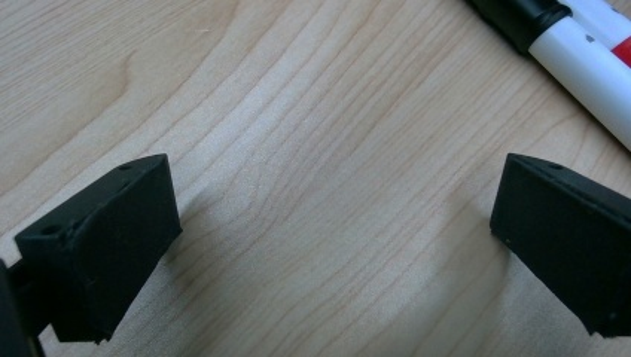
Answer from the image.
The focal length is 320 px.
- Find the distance between the point at 87,34 and the camera.
- 0.122 m
- Find the distance between the point at 462,272 and the camera.
- 0.095 m
- Find the distance between the point at 246,222 and the camera.
- 0.099 m
- Find the distance between the point at 384,130 and the camera.
- 0.110 m
- Find the distance between the point at 232,213 and the camera.
- 0.100 m
- Find the distance between the point at 572,320 and the camera.
- 0.091 m
